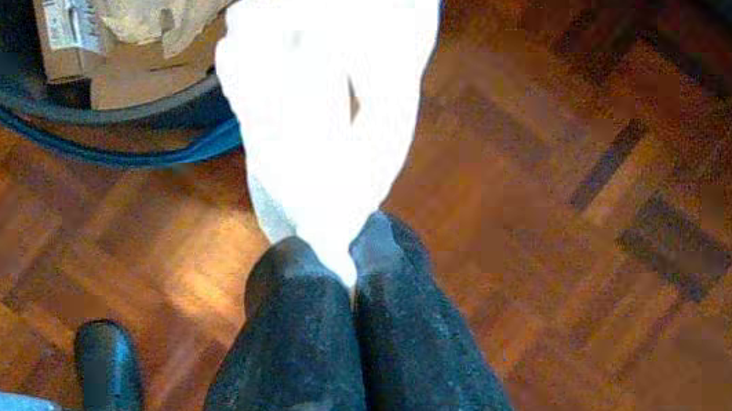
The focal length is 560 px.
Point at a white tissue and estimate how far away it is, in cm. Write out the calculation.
Position in the image: (341, 26)
Edge pixels: (223, 85), (413, 130)
Apparent size = √((413 - 223)² + (130 - 85)²) = 195 px
Real size ≈ 3.2 cm
Distance from the camera = focal length · real size / apparent size = 560 · 3.2 / 195 = 9.2 cm
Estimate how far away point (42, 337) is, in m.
0.668
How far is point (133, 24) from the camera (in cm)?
49.7
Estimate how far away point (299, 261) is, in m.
0.071
